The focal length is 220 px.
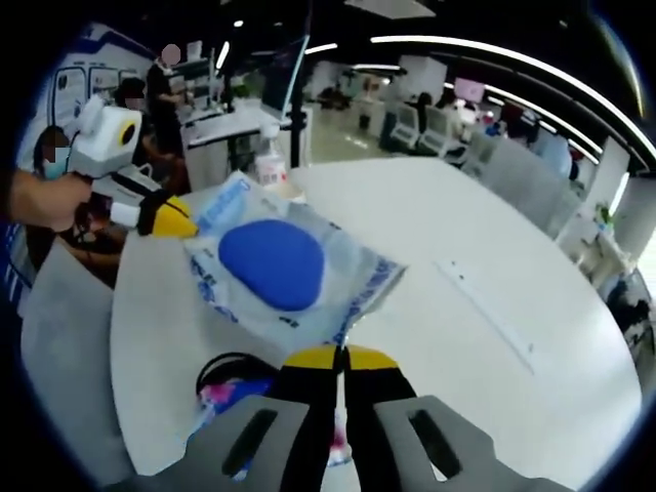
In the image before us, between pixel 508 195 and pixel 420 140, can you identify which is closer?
pixel 508 195

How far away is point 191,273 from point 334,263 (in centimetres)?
26.2

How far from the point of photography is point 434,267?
1.170ft

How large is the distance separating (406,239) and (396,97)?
10.594 ft

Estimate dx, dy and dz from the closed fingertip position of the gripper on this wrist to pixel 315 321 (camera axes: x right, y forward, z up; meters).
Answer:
(-0.027, 0.016, 0.006)

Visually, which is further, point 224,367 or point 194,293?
point 194,293

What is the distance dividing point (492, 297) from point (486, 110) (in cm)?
489.0

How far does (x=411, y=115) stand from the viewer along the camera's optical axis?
224.5 cm

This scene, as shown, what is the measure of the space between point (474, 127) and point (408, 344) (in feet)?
10.02

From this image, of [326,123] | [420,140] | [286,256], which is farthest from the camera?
[326,123]

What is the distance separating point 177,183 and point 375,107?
375.7 centimetres

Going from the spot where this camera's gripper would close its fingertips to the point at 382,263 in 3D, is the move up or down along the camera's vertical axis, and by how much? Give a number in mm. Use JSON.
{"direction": "up", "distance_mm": 44}

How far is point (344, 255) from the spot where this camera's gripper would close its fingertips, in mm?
75

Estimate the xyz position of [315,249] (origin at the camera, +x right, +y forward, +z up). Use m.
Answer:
(-0.020, 0.186, 0.000)

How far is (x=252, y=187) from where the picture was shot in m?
0.22

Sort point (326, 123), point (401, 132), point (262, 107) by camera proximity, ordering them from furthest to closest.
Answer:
1. point (326, 123)
2. point (401, 132)
3. point (262, 107)

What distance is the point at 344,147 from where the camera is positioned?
310.2cm

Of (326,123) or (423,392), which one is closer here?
(423,392)

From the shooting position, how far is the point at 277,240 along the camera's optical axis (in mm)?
190

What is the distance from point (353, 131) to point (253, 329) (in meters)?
4.53

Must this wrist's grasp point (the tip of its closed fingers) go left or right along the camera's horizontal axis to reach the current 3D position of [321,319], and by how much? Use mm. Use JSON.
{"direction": "left", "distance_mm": 23}

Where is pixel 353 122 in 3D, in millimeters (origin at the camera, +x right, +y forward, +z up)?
(329, 4177, 2786)

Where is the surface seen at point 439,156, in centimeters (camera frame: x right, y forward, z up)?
(110.8, 204.4, 102.3)

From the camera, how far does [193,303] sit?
10.01 inches

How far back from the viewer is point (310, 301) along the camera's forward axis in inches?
6.07

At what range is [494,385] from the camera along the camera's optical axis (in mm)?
197

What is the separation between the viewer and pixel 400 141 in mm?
2596
